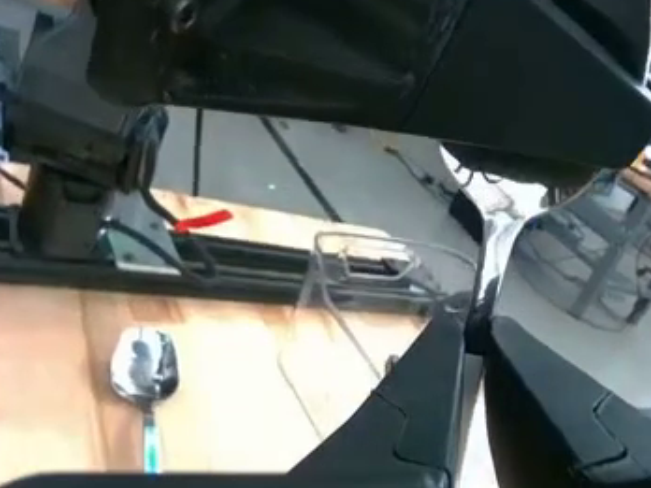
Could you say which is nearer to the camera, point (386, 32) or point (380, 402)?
point (380, 402)

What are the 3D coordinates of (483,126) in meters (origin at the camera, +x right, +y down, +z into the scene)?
(0.026, -0.020, 0.098)

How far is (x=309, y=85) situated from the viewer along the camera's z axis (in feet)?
0.324

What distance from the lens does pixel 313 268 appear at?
585 millimetres

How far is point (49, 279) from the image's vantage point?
17.60 inches

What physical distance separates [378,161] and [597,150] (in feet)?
13.489

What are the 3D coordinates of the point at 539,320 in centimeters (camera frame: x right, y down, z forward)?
(106.5, 38.1, 290.4)

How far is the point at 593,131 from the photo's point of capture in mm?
96

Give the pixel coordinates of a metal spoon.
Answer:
(483, 283)

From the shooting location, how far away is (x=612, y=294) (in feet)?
11.630

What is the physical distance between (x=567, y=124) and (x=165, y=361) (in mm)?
349

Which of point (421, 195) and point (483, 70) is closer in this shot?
point (483, 70)

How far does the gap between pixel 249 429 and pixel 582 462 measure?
360 mm

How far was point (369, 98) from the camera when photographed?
0.098 meters

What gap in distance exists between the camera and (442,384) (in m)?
0.076

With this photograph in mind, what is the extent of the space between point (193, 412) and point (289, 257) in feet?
0.706

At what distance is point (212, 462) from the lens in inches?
14.37
